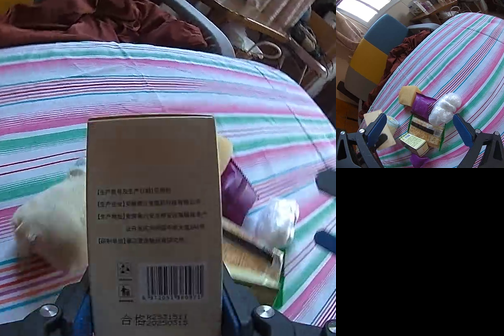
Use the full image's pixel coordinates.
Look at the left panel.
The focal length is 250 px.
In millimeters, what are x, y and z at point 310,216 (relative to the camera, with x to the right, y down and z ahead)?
(206, 63, 315)

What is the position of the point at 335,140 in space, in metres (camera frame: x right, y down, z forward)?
(0.440, -0.083, 0.555)

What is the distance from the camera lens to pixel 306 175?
370mm

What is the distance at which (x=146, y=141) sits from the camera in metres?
0.09

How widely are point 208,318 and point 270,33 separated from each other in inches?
45.81

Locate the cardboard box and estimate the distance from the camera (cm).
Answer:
[153,221], 8.8 cm

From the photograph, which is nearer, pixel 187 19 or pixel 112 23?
pixel 112 23

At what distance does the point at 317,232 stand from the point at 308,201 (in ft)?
0.42

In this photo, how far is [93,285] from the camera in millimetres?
83

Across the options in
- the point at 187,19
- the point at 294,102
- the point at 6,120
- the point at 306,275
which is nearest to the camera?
the point at 6,120

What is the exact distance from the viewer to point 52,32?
0.30 m

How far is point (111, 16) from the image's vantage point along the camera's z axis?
46.1cm

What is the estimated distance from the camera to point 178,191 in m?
0.09

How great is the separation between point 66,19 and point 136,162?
0.42m

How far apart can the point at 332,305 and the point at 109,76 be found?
410 mm

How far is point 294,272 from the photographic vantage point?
24.2cm

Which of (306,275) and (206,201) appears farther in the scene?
(306,275)

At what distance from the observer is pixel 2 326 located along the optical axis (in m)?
0.06
